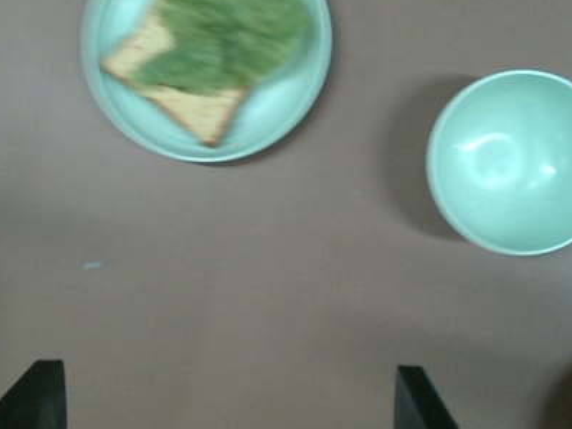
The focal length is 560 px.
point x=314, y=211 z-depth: 471 millimetres
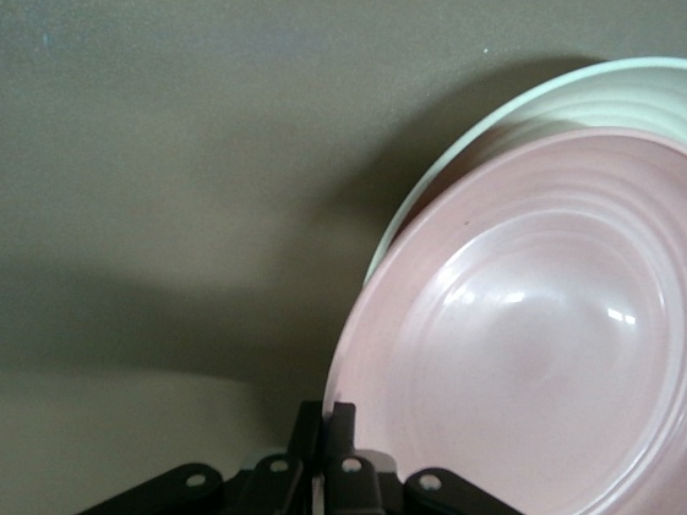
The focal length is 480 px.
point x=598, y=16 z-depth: 165 millimetres
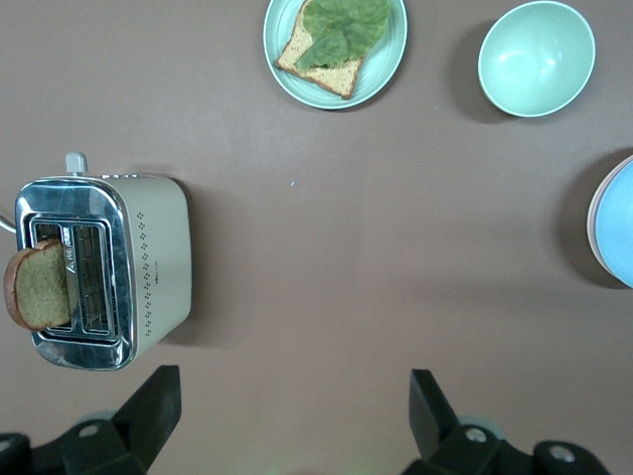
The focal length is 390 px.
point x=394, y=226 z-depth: 588 millimetres
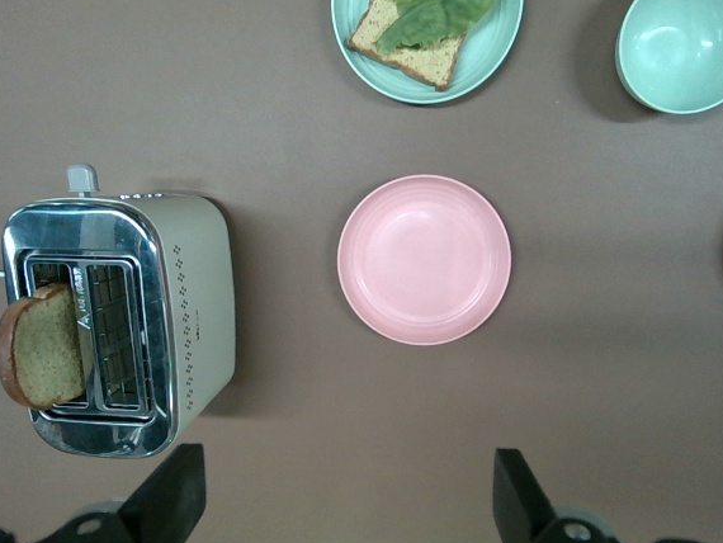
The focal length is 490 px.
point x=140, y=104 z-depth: 590 millimetres
